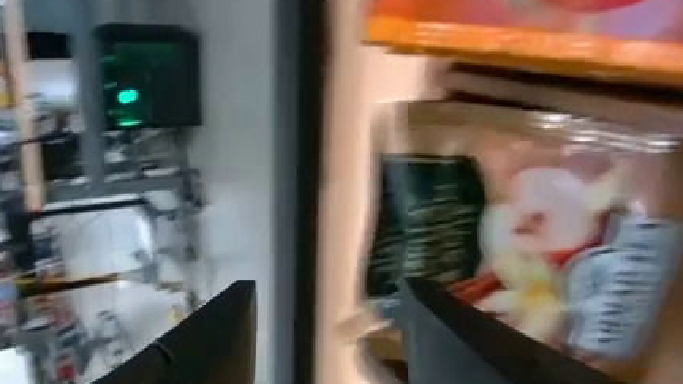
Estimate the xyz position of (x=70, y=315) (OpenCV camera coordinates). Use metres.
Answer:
(-1.996, 0.908, 3.532)

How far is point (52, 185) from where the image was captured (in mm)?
2650

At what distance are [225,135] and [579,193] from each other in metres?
2.404

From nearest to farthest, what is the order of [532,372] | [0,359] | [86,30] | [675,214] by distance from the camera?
1. [532,372]
2. [675,214]
3. [86,30]
4. [0,359]

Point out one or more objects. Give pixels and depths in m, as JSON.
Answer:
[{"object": "pale sachet", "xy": [552, 256], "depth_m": 0.110}]

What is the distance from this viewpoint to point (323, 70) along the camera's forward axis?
0.250 m

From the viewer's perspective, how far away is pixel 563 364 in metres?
0.070

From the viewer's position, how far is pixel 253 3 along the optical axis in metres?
2.031

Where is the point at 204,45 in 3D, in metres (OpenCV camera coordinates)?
(-0.672, -0.718, 2.479)

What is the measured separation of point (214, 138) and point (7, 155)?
1264 mm

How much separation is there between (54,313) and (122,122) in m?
1.927

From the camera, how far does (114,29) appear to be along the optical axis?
234.4cm

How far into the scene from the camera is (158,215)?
3147 millimetres

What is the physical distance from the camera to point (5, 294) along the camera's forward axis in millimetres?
2608

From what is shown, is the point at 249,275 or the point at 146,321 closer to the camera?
the point at 249,275

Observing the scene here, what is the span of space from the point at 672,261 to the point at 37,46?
3.685m

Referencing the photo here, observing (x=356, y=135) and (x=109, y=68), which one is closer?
(x=356, y=135)

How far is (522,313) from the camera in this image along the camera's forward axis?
0.115 m
